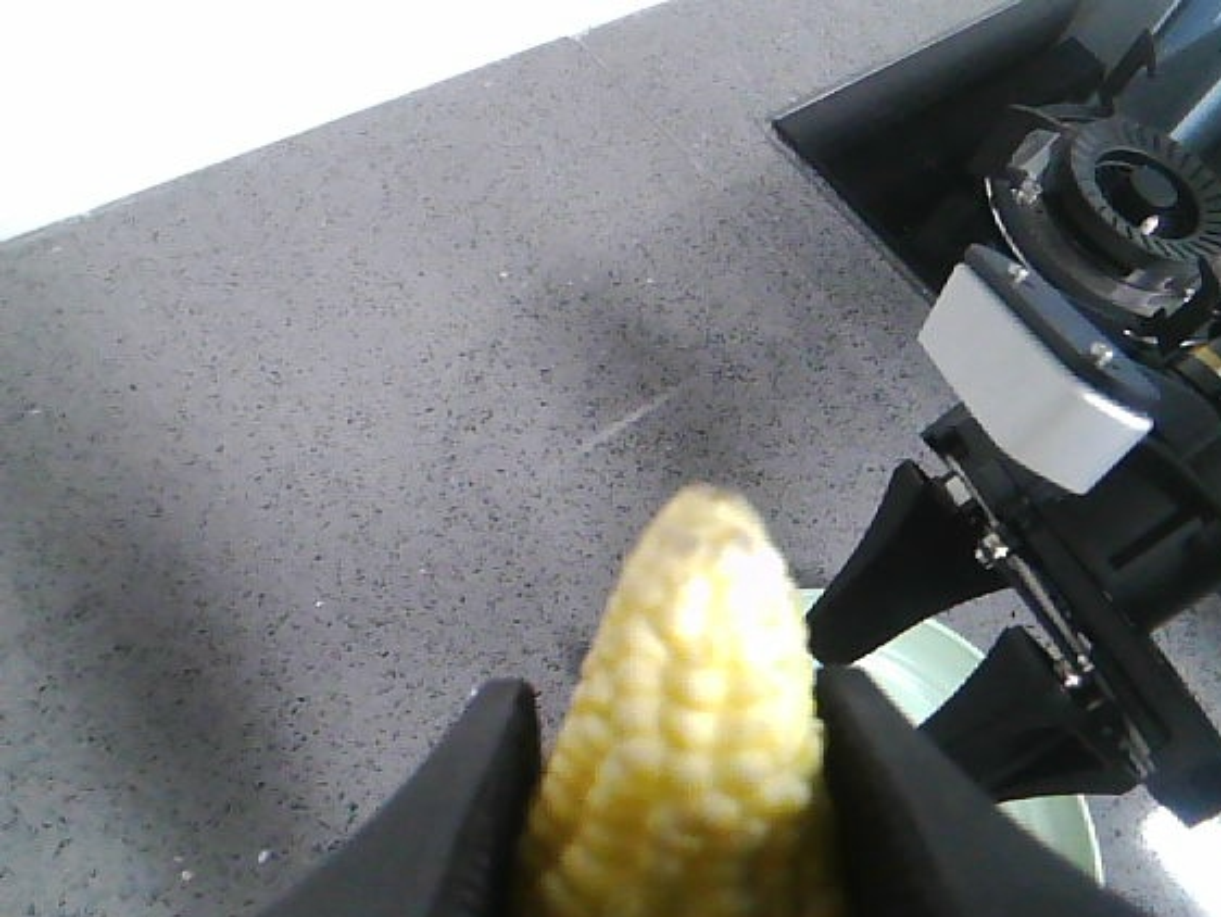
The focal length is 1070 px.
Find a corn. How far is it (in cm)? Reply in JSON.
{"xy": [678, 896], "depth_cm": 8.3}
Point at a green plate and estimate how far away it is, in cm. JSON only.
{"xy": [924, 663], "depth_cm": 44.6}
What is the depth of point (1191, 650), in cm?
51.0
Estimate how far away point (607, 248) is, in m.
0.538
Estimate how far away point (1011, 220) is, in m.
0.609
